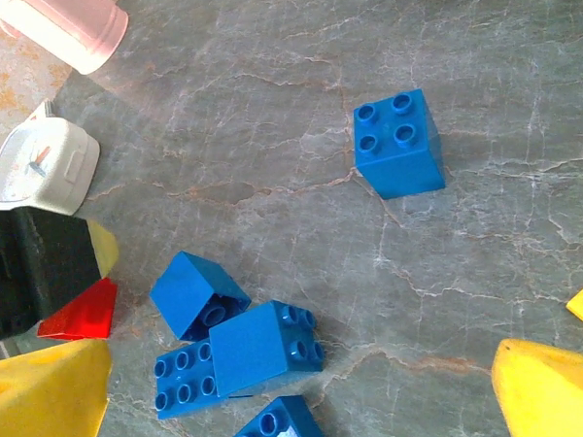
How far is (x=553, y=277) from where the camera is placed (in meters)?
0.14

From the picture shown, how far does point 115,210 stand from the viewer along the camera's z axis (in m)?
0.32

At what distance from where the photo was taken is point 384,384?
0.16 meters

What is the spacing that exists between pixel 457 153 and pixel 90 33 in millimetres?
412

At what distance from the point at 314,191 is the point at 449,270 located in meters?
0.09

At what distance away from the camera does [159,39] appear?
1.268 ft

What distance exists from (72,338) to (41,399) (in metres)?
0.22

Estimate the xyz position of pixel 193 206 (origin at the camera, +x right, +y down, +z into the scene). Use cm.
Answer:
(-6.9, -0.9, 26.9)

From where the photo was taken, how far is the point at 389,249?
184 millimetres

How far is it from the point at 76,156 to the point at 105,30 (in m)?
0.17

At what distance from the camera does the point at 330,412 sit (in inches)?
6.77

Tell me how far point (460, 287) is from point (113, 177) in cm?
29.8

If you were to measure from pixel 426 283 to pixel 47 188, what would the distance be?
0.32m

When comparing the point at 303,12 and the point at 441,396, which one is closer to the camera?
the point at 441,396

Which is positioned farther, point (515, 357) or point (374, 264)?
point (374, 264)

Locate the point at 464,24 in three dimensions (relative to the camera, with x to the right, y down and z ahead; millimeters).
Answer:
(97, -108, 206)

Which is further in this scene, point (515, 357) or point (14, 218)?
point (14, 218)

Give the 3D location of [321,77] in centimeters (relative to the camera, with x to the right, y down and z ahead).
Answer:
(2.0, -9.3, 24.9)

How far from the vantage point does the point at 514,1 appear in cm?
19.5

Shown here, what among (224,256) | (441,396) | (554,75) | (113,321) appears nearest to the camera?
(441,396)

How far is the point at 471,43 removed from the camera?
20.0 cm

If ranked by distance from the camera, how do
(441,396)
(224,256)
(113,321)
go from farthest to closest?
1. (113,321)
2. (224,256)
3. (441,396)

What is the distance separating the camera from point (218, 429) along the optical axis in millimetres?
198
